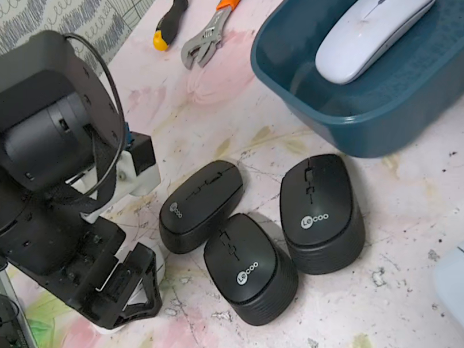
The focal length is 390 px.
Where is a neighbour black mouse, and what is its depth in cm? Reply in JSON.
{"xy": [203, 200], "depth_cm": 35.6}
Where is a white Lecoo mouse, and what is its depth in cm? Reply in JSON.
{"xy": [395, 4], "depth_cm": 32.7}
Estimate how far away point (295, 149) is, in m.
0.36
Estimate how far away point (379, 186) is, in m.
0.30
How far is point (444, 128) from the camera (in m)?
0.29
